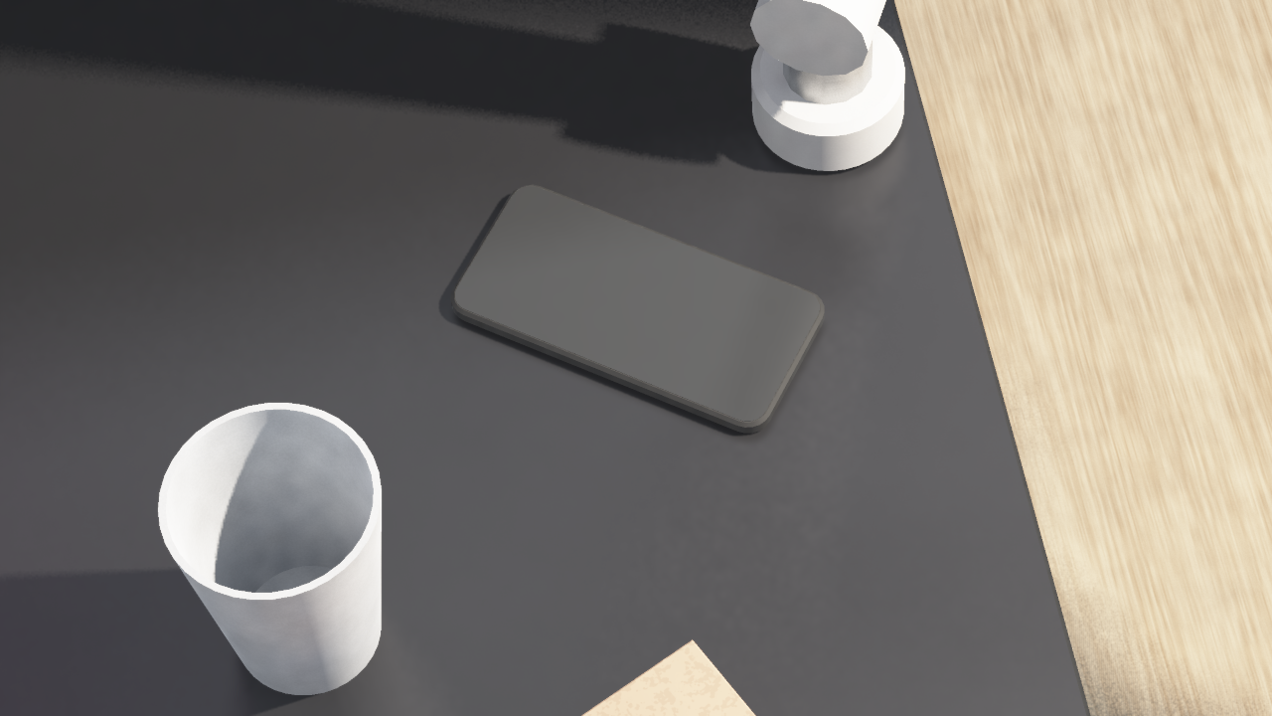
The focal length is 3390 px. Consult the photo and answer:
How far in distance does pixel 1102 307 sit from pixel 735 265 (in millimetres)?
882

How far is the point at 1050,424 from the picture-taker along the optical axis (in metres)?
2.27

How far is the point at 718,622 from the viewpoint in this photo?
4.593ft

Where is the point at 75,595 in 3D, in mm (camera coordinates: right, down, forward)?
(-235, 99, 1422)

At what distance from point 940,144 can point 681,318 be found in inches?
37.65

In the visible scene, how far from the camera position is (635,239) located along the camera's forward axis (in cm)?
148.9

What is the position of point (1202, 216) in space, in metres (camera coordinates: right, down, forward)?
(0.393, -0.098, 2.351)

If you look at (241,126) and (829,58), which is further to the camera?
(241,126)

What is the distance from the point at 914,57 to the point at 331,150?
0.97m

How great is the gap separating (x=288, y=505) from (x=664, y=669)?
0.17 m

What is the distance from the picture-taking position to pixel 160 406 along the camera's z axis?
4.813ft

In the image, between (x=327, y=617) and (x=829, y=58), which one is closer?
(x=327, y=617)

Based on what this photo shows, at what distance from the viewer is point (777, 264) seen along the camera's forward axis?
148.8cm

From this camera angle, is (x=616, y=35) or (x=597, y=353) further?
(x=616, y=35)

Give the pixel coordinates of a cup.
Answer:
(281, 532)

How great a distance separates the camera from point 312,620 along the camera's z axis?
1318mm

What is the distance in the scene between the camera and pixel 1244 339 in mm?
2299

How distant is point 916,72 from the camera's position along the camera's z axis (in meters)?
2.43
